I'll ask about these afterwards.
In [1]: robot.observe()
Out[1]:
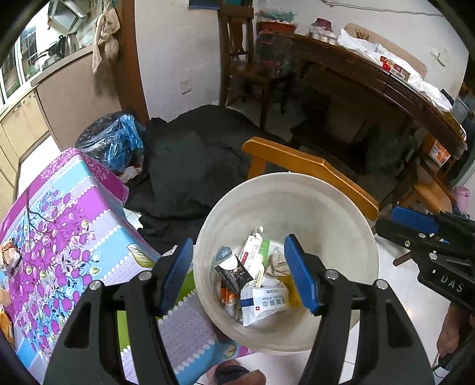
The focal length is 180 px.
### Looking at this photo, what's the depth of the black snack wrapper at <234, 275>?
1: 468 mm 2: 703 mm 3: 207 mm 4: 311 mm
4

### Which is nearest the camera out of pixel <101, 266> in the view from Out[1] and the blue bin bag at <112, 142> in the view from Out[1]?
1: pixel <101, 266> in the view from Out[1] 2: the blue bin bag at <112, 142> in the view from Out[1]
1

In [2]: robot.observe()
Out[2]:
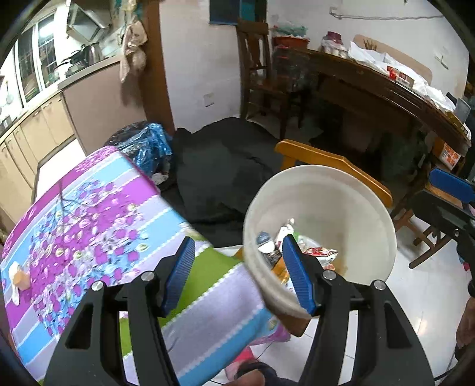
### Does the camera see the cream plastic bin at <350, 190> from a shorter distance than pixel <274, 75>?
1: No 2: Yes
2

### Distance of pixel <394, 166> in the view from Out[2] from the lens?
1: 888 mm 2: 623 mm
1

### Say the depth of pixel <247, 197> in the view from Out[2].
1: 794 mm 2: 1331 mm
1

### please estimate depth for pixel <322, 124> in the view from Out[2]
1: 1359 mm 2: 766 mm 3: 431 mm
1

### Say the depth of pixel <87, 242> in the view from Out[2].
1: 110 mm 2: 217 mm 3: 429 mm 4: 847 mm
2

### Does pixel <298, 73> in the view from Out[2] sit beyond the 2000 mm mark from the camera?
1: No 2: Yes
1

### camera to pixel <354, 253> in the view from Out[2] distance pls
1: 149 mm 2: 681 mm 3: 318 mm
3

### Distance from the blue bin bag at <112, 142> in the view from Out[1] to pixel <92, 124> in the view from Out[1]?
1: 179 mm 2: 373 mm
2

